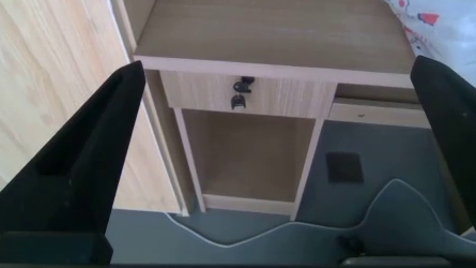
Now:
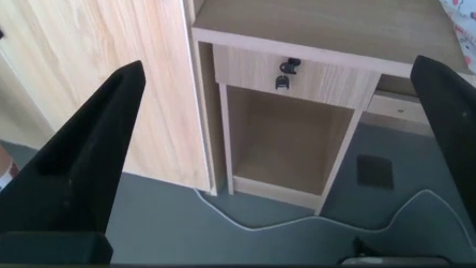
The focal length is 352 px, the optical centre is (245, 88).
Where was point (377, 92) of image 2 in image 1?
[336, 100]
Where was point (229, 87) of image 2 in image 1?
[184, 110]
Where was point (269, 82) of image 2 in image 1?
[224, 102]
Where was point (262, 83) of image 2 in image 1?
[218, 103]
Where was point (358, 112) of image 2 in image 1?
[320, 120]
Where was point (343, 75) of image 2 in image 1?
[300, 88]
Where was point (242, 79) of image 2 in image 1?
[196, 102]
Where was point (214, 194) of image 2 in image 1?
[186, 215]
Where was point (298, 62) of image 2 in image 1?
[252, 80]
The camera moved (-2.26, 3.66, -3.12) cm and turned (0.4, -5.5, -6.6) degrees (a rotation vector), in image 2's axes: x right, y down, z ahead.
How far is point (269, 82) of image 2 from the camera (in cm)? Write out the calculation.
Match in image 1: (224, 102)
Lens distortion: small
Without the rotation = (224, 102) rotated by (-0.4, 5.5, 6.6) degrees = (256, 104)
Disparity in y = 104 - 82 = 22 px
Pixels from centre = 104 - 88 = 16 px
Depth = (focal length * move down - pixels from centre * move ahead) / disparity = (352 * 3.66 - 16 * (-3.12)) / 22 = (1288.32 - (-49.92)) / 22 = 1338.24 / 22 = 60.8 cm
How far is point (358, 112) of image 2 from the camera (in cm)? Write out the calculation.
Match in image 1: (320, 120)
Lens distortion: small
Without the rotation = (320, 120) rotated by (-0.4, 5.5, 6.6) degrees = (352, 134)
Disparity in y = 134 - 112 = 22 px
Pixels from centre = 134 - 88 = 46 px
Depth = (focal length * move down - pixels from centre * move ahead) / disparity = (352 * 3.66 - 46 * (-3.12)) / 22 = (1288.32 - (-143.52)) / 22 = 1431.84 / 22 = 65.1 cm
